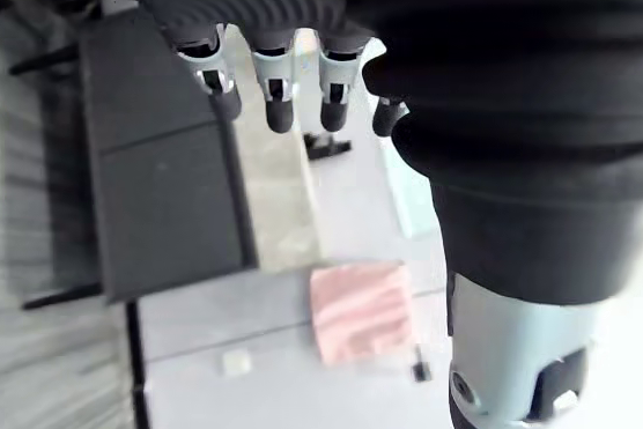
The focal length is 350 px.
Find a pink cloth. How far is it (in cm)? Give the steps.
Location: (361, 311)
Edges: (312, 317), (410, 305)
Size in the image = √((410 - 312)² + (317 - 305)²) = 99 px
Physical size ≈ 32.1 cm
Depth = focal length · physical size / size in the image = 350 · 32.1 / 99 = 113.5 cm
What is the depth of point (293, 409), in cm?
114.1
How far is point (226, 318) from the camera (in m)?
1.204
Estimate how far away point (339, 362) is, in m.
1.157
